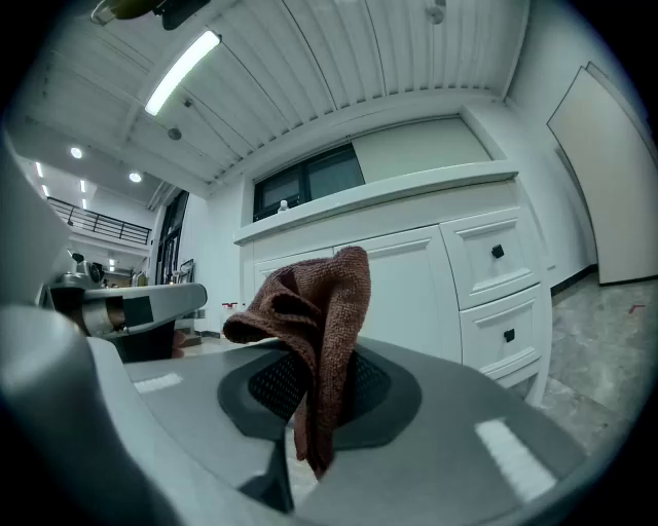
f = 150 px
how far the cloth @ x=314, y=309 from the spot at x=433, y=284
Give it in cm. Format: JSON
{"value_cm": 37.7}
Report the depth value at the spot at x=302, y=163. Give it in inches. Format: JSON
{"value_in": 87.1}
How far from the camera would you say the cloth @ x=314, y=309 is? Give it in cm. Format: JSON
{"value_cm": 8.8}
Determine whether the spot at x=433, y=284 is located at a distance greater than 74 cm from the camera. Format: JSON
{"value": false}
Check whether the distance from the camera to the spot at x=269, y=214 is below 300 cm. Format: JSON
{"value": true}
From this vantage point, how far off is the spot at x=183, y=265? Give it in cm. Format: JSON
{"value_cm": 263.0}
